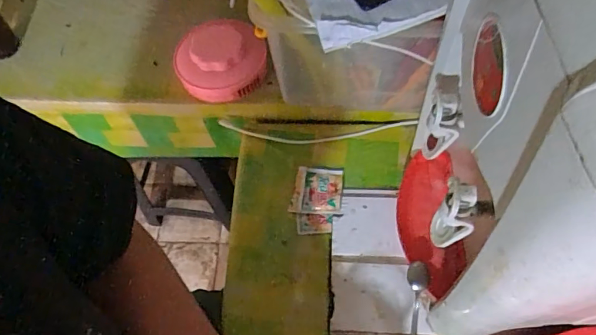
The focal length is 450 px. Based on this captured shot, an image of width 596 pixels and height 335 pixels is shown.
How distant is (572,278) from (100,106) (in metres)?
0.738

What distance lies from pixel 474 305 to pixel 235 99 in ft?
1.575

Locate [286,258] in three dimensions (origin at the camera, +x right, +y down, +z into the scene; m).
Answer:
(-0.016, 0.129, 0.640)

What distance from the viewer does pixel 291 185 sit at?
69.1 centimetres

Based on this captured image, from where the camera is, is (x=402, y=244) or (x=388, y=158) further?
(x=388, y=158)

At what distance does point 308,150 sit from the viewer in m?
0.720

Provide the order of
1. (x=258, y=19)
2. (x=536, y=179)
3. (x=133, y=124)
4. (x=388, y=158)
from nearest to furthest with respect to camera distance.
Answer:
(x=536, y=179)
(x=258, y=19)
(x=388, y=158)
(x=133, y=124)

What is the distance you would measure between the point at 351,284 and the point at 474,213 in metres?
0.249

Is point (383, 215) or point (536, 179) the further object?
point (383, 215)

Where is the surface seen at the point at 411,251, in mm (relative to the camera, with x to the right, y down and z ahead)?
(162, 121, 642)

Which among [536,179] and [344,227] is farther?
[344,227]

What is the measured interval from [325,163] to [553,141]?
1.636 feet

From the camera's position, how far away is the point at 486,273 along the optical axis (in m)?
0.347

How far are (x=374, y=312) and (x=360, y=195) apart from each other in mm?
173

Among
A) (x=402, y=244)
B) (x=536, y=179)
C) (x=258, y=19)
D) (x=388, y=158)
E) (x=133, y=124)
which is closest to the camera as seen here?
(x=536, y=179)

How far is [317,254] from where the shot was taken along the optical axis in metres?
0.641

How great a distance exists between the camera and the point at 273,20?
554 millimetres

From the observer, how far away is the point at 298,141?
729 millimetres

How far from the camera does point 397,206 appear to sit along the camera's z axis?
26.55 inches

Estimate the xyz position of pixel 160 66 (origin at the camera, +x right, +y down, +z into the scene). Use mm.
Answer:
(-244, -180, 797)

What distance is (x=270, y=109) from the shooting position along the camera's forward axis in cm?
74.1

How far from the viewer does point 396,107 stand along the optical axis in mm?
685

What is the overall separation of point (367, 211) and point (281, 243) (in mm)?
136
